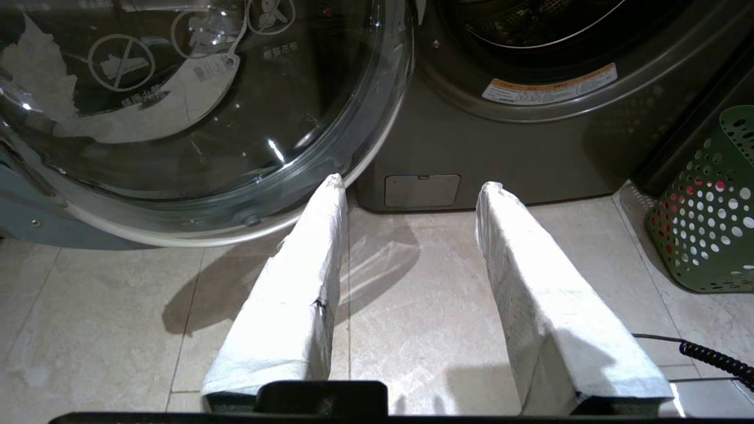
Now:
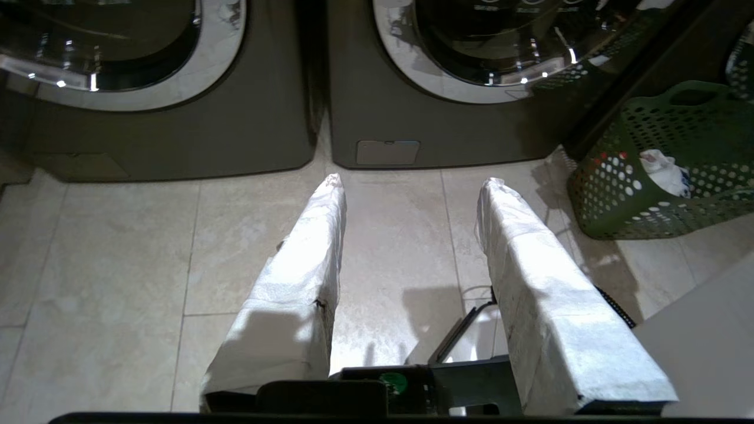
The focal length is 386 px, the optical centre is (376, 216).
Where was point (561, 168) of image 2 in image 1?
[633, 207]
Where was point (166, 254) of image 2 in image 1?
[161, 314]
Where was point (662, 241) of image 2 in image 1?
out of view
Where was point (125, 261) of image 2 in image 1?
[113, 323]
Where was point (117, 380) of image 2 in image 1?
out of view
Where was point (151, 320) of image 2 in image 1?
[132, 398]
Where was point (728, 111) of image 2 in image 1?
out of view
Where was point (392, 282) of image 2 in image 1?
[432, 350]
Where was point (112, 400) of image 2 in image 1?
out of view
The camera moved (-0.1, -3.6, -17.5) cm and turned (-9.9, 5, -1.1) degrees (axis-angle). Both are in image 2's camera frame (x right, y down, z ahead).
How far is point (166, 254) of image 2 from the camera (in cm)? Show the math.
Match in image 1: (161, 314)
Lens distortion: small
With the camera's turn undone = (161, 314) rotated by (9.9, -5, 1.1) degrees = (120, 244)
Parallax in x = 120 − 166 = -46 px
Pixels from centre = 120 − 376 = -256 px
Depth = (focal length × move right − pixels from centre × move ahead) ÷ parallax = (386 × (-0.1) − (-256) × (-17.5)) ÷ (-46) = (-38.6 − 4480) ÷ (-46) = -4518.6 ÷ (-46) = 98.2 cm
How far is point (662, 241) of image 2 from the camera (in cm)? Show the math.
Match in image 1: out of view, so can't triangulate
Depth ≈ 109.6 cm
